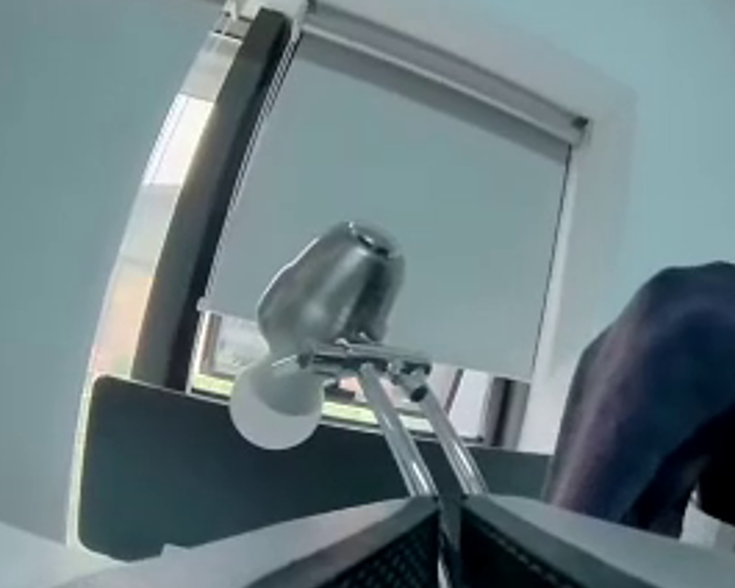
Question: I'd like to know the distance between the spot at (336, 112) and the rods at (400, 436).
Answer: The rods at (400, 436) lie at a distance from the spot at (336, 112) of about 0.794m.

Question: Please estimate how far the spot at (472, 131) lies from the spot at (725, 18).
Answer: Straight-line distance, the spot at (472, 131) to the spot at (725, 18): 0.980m.

Question: What's the range from the camera to the rods at (400, 436)?
Answer: Measured from the camera, the rods at (400, 436) are 0.134m away.

Question: what is distance of the spot at (336, 112) to the camera
Answer: The spot at (336, 112) is at a depth of 0.811m.

Question: If I drew a straight line from the spot at (253, 292) to the spot at (578, 325), how long would it be?
Answer: The distance of the spot at (253, 292) from the spot at (578, 325) is about 0.635m.

Question: Along the viewing direction, how far away is the spot at (253, 292)?
Answer: The image puts the spot at (253, 292) at a depth of 0.781m.

Question: Which is nearer to us in this shot, the spot at (583, 281) or the spot at (528, 467)?
Answer: Between the spot at (528, 467) and the spot at (583, 281), the nearer to the camera turns out to be the spot at (528, 467).

Question: How much distance separates the camera from the spot at (472, 131)?
Answer: Looking through the camera, the spot at (472, 131) is about 0.856m away.

